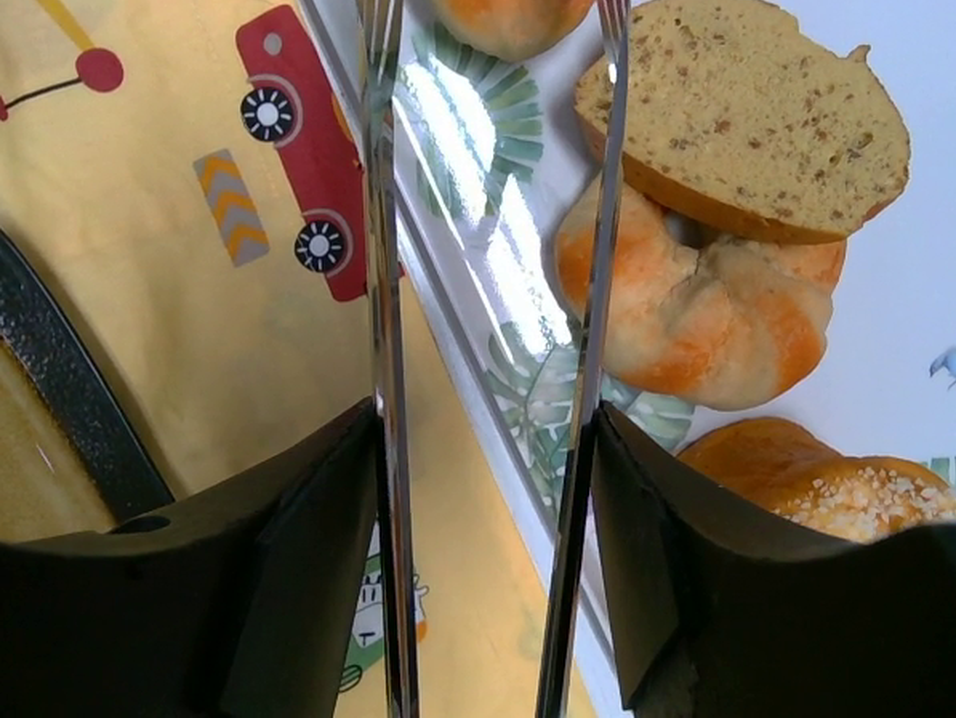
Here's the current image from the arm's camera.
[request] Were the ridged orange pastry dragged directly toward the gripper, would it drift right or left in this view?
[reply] left
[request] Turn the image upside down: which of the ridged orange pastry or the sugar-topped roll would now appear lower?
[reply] the ridged orange pastry
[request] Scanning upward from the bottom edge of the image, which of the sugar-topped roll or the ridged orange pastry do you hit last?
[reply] the ridged orange pastry
